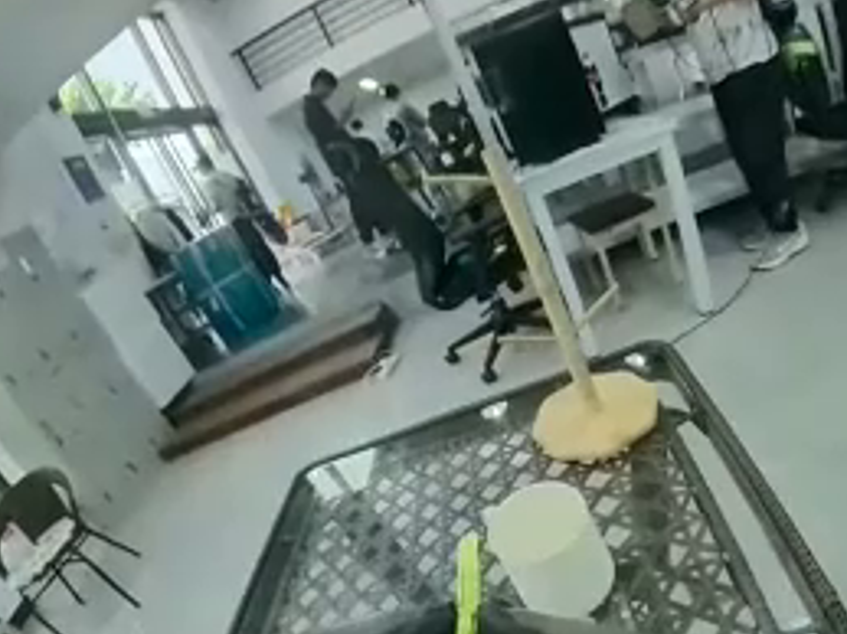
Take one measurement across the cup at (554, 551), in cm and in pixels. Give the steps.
Physical size ≈ 7.4 cm
Edge pixels: (509, 574), (597, 530)
Apparent size = √((597 - 509)² + (574 - 530)²) = 98 px
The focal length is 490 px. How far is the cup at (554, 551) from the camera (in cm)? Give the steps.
Depth = focal length · physical size / apparent size = 490 · 7.4 / 98 = 37.0 cm
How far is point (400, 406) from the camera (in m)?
2.277
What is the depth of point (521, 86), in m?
1.567
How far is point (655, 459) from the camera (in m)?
0.514
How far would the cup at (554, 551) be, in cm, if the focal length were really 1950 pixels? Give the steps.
Depth = focal length · physical size / apparent size = 1950 · 7.4 / 98 = 147.2 cm
